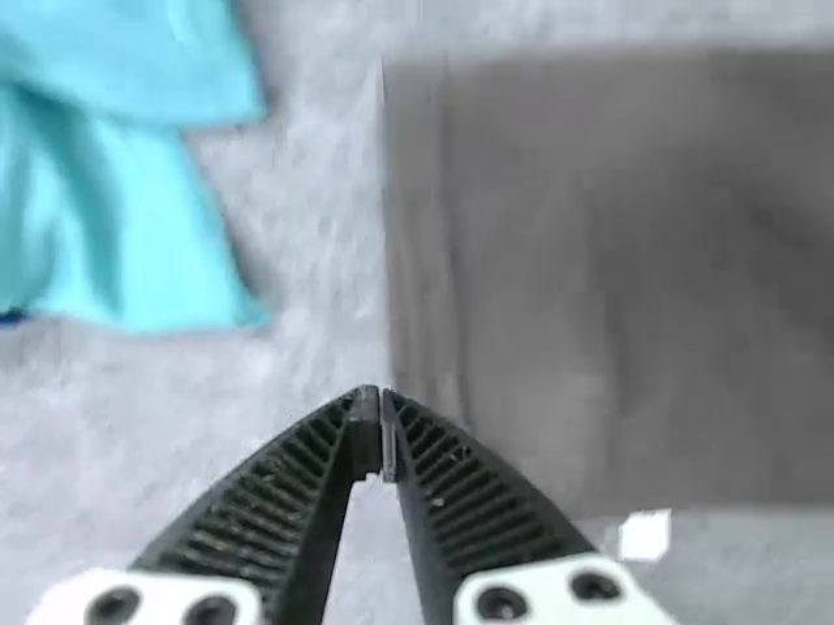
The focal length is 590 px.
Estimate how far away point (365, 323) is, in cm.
20.8
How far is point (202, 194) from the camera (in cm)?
20.3
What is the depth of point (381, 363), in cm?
21.0
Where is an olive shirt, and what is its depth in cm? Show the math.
Location: (613, 261)
Opposite edges: (608, 51), (613, 517)
Size in pixels = sqrt((613 - 608)**2 + (517 - 51)**2) = 466 px
Actual size ~ 16.2 cm
Depth = focal length * actual size / size in pixels = 590 * 16.2 / 466 = 20.5 cm
